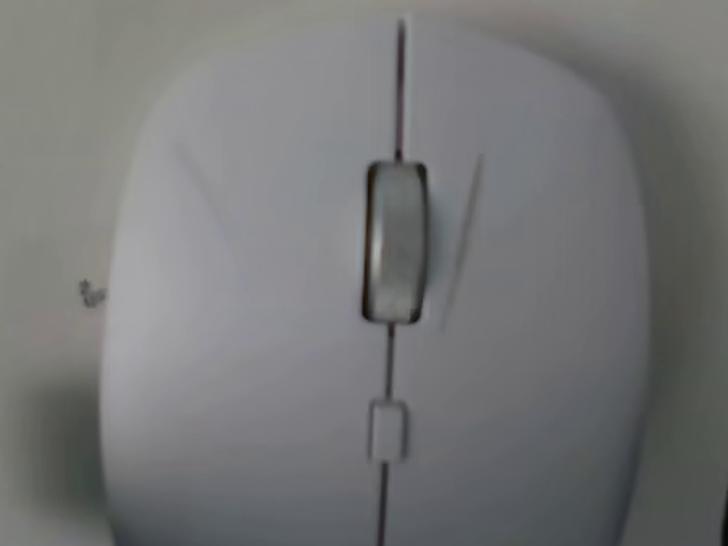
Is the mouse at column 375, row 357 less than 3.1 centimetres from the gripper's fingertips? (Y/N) Y
